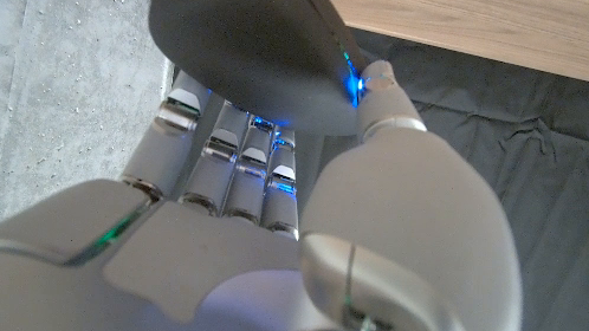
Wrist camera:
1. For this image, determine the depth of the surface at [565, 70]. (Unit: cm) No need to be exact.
Depth: 41 centimetres.
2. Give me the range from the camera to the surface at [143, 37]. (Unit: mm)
Roughly 509 millimetres from the viewpoint.
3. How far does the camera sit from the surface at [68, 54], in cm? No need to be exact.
37 centimetres from the camera.
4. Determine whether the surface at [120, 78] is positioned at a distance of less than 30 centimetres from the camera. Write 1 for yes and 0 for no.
0
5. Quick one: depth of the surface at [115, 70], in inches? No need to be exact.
I'd estimate 18 inches.
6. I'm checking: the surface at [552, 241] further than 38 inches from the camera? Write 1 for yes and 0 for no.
0
